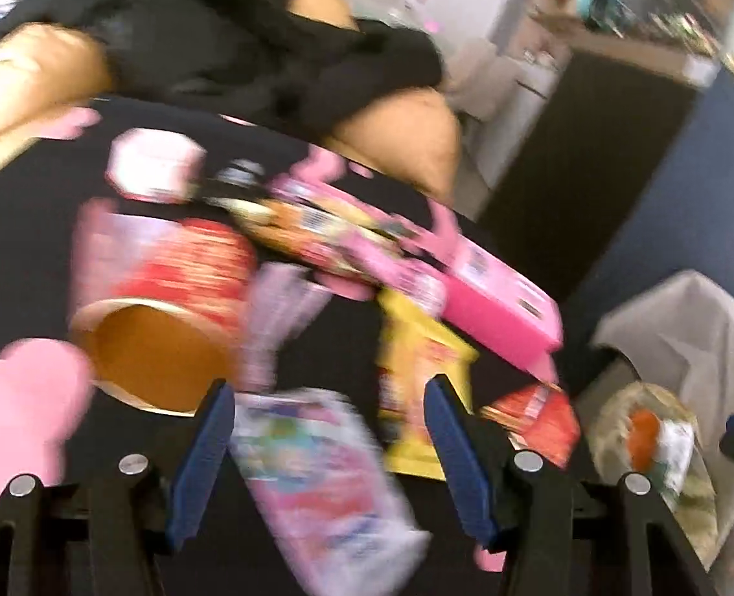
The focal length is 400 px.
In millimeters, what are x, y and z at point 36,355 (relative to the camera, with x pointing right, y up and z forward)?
(-158, -29, 142)

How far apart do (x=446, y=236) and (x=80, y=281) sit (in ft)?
1.240

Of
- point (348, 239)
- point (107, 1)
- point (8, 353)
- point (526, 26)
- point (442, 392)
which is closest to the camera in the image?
point (442, 392)

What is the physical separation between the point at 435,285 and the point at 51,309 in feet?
0.856

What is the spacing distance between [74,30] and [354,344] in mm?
572

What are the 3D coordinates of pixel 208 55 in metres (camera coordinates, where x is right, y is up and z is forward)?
(-0.202, 0.322, 0.425)

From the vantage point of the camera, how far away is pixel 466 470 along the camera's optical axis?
0.270 ft

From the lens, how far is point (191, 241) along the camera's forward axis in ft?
0.566

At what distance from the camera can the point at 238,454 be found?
0.545 feet

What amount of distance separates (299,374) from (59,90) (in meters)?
0.494

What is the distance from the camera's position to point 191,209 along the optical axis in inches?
10.85

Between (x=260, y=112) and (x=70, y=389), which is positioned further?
(x=260, y=112)

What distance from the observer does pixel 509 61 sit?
236.3cm

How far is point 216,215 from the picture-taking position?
28.6cm

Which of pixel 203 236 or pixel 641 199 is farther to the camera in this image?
pixel 641 199

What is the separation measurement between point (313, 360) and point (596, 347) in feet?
1.765

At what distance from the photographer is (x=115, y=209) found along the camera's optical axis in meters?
0.236

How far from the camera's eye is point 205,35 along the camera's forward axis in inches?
16.13

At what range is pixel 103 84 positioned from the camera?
16.85 inches

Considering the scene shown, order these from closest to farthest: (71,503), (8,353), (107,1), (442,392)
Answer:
(71,503) < (442,392) < (8,353) < (107,1)

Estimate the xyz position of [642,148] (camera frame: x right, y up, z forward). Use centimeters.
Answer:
(39.8, 20.6, 43.8)

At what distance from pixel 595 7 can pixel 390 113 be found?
1.867 feet

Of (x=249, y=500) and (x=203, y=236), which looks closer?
(x=249, y=500)
